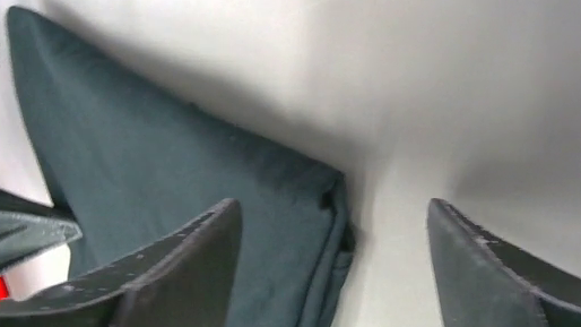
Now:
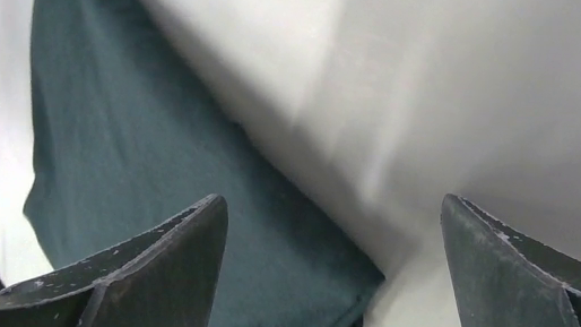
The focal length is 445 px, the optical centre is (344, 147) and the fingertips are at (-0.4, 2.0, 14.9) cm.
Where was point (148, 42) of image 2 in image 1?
[97, 67]
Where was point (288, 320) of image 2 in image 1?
[289, 264]
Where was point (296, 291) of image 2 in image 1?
[283, 230]
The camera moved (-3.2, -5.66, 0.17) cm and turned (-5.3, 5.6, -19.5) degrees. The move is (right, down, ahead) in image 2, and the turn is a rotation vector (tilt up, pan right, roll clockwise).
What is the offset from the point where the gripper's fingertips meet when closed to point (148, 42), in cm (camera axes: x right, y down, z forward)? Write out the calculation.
In image 1: (97, 67)
Lens distortion: small
Corrected for the turn = (97, 67) rotated by (5.3, -5.6, 19.5) degrees = (82, -75)
Parallax in y = -75 − 42 = -117 px
Pixels from centre = -75 − 147 = -222 px
Depth = (focal length × move down − pixels from centre × move ahead) ÷ parallax = (445 × (-5.66) − (-222) × 0.17) ÷ (-117) = (-2518.7 − (-37.74)) ÷ (-117) = -2480.96 ÷ (-117) = 21.2 cm
Right of the camera = (x − centre x) × depth ÷ focal length = (148 − 344) × 21.2 ÷ 445 = -9.3 cm
Down from the camera = (y − centre y) × depth ÷ focal length = (42 − 147) × 21.2 ÷ 445 = -5.0 cm
From the fingertips = (right, down, depth) − fingertips = (-9.3, -5.0, 21.2) − (-0.4, 2.0, 14.9) = (-8.9, -7.0, 6.3) cm
Between the fingers? no
